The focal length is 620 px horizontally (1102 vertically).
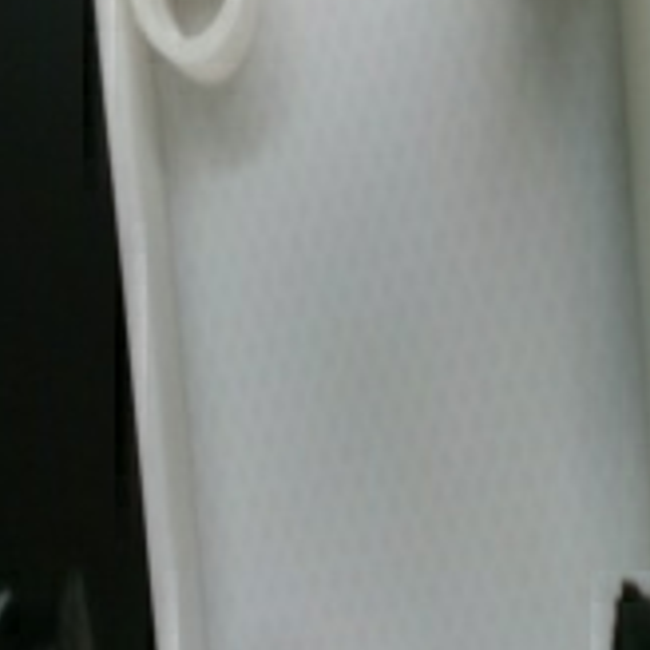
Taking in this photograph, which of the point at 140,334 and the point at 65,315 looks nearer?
the point at 140,334

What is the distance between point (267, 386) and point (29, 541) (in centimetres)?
8.3

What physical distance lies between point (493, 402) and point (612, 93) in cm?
6.2

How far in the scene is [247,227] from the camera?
19.3 centimetres

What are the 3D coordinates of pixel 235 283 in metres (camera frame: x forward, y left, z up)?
(0.194, 0.028, 0.007)

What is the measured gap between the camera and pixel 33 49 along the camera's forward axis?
0.19 meters

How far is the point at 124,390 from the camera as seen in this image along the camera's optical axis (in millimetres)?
197

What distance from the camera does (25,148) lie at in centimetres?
19.5

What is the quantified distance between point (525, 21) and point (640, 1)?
3.0 centimetres

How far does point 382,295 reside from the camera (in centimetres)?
19.2

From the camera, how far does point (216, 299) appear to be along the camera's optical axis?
0.20 m

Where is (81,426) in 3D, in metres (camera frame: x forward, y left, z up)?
(0.199, 0.078, -0.018)

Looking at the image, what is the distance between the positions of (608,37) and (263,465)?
0.13m

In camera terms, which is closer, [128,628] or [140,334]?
[140,334]

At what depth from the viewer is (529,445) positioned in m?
0.19

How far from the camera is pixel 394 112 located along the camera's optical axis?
19.0cm

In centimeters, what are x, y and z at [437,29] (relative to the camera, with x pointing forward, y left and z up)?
(18.8, -3.4, 5.0)

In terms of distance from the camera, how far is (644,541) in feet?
0.63

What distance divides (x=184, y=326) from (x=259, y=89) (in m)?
0.05

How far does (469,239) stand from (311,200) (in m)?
0.05
